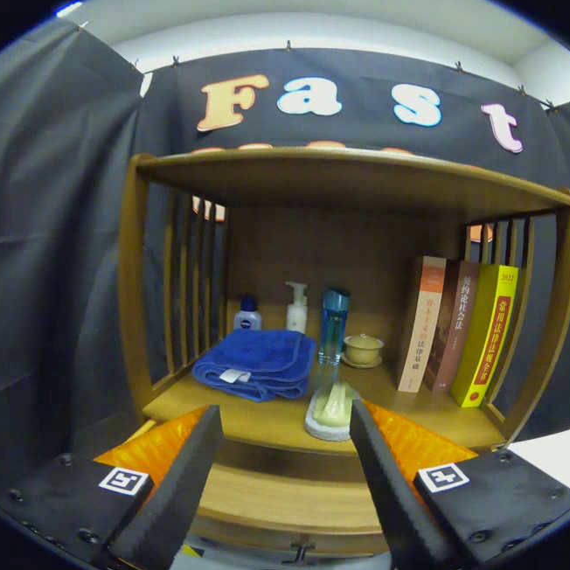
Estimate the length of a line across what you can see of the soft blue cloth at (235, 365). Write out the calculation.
Physical size ≈ 21.8 cm
Opposite edges: (194, 365), (310, 365)
Apparent size = 310 - 194 = 116 px
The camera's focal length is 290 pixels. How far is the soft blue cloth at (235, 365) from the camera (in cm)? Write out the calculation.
Distance = focal length * physical size / apparent size = 290 * 21.8 / 116 = 54.5 cm
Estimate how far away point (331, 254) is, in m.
0.696
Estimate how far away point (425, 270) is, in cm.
48.1
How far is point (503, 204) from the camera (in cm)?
35.7
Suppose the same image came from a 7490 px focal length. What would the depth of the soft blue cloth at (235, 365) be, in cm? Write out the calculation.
Distance = focal length * physical size / apparent size = 7490 * 21.8 / 116 = 1407.6 cm
